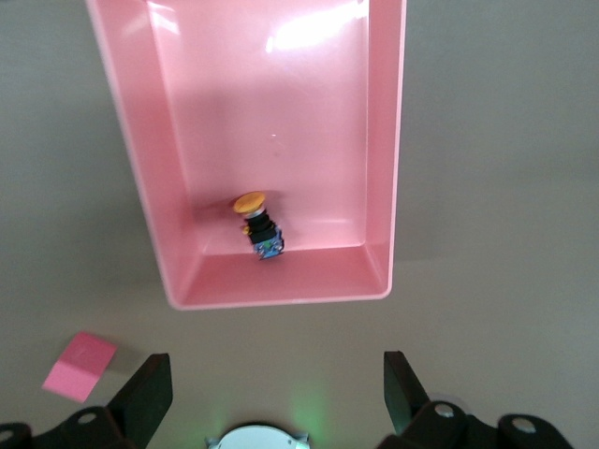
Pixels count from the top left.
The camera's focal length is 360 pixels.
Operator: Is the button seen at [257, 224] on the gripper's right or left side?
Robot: left
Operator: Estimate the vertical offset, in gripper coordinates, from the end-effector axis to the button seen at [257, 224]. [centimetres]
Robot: 3 centimetres up
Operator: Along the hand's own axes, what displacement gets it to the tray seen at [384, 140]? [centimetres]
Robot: 9 centimetres to the right, 12 centimetres up, 21 centimetres forward
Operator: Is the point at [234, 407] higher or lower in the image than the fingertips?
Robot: lower
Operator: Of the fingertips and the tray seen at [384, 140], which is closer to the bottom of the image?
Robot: the fingertips
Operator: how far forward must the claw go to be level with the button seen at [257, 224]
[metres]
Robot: 0.28 metres
